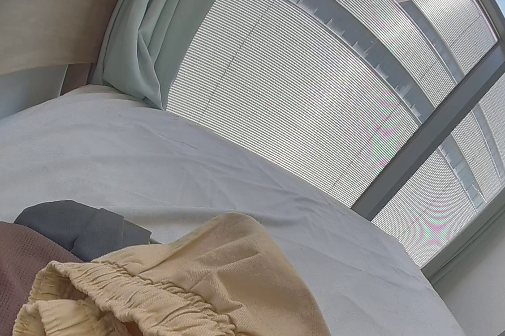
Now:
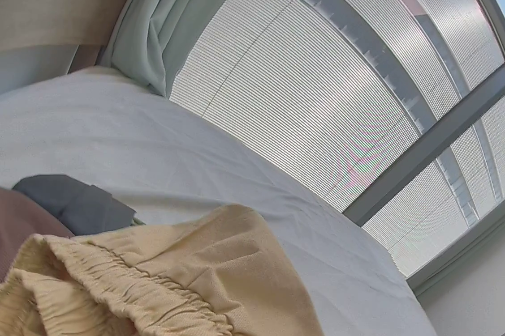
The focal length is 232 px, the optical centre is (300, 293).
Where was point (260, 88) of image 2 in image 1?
[255, 92]
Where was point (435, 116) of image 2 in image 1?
[432, 102]
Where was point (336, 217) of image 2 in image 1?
[347, 214]
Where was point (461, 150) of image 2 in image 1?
[461, 134]
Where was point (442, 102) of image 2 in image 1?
[436, 86]
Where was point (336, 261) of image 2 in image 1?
[353, 260]
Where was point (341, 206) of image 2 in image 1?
[348, 202]
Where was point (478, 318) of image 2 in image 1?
[496, 302]
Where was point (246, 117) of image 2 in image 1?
[244, 123]
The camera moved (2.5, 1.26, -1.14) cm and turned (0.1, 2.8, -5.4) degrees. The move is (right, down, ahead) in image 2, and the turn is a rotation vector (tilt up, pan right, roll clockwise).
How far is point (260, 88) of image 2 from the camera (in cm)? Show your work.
Match in image 1: (255, 92)
Lens distortion: too large to triangulate
Estimated depth ≈ 80.1 cm
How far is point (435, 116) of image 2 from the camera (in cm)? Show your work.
Match in image 1: (432, 102)
Lens distortion: too large to triangulate
Estimated depth ≈ 107.7 cm
